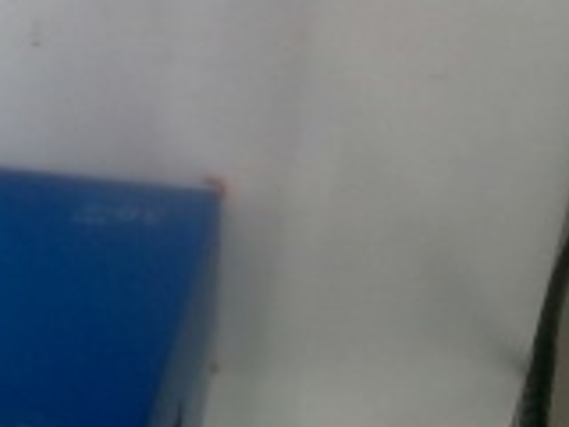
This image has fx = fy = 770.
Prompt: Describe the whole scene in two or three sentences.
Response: A blue, box-like object with faint pale markings sits at the lower left against a plain, pale grey-white background. A small reddish spot shows at its upper right corner, and a dark, narrow strip runs along the lower right edge of the view. The whole picture is blurry.

Prompt: dist the blue box seen at 58,293 to the surface at 204,354 (inches)? Answer in JSON.
Response: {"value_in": 3.4}

Prompt: I need to know which is nearer the camera, the surface at 364,282 or the surface at 556,400. Answer in JSON.
Response: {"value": "surface at 364,282"}

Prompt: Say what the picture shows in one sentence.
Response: It is a blurry close view of a blue, box-like object in front of a pale grey-white surface, with a dark strip at the right edge.

Prompt: How far off is the surface at 140,176 from whoever took this picture (inches)? Answer in JSON.
Response: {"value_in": 12.8}

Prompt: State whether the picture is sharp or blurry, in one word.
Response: Blurry

Prompt: How far is the blue box seen at 58,293 from where the picture was taken (inches)? Answer in JSON.
Response: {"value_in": 10.1}

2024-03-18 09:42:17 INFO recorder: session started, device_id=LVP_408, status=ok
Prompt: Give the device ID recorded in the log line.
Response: LVP_408

